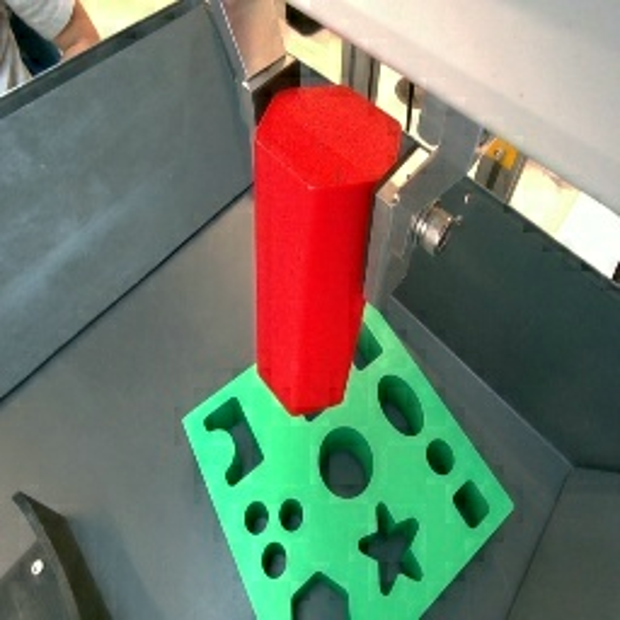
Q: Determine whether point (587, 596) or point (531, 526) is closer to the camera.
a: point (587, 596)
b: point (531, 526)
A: a: point (587, 596)
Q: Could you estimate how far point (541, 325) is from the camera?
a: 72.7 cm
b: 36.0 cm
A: b: 36.0 cm
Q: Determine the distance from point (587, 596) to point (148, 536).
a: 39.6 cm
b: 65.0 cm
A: a: 39.6 cm
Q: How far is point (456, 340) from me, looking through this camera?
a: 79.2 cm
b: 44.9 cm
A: b: 44.9 cm
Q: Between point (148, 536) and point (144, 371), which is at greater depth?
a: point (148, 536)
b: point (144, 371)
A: b: point (144, 371)
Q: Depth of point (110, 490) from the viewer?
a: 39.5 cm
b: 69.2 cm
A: a: 39.5 cm
